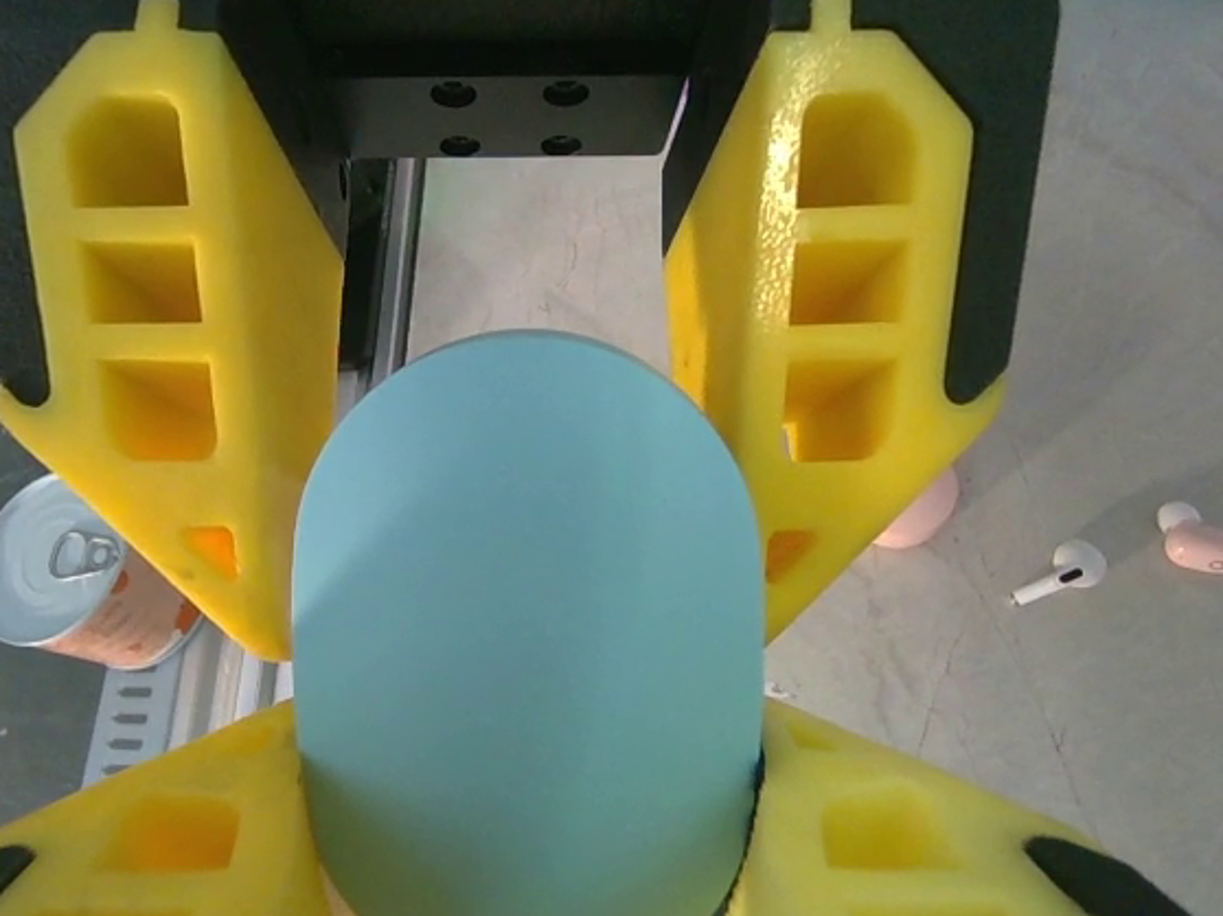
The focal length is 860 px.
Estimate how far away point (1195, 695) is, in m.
0.285
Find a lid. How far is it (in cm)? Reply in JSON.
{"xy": [51, 557], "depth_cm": 35.6}
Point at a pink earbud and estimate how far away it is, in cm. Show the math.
Pixel: (1191, 542)
Opposite edges: (1190, 505), (1190, 568)
Size in pixels = 568 - 505 = 63 px
Physical size ≈ 2.2 cm
Depth = focal length · physical size / size in pixels = 860 · 2.2 / 63 = 30.0 cm
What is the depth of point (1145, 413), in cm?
32.3
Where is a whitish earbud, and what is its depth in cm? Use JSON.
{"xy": [1079, 564], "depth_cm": 30.1}
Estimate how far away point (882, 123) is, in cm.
7.5
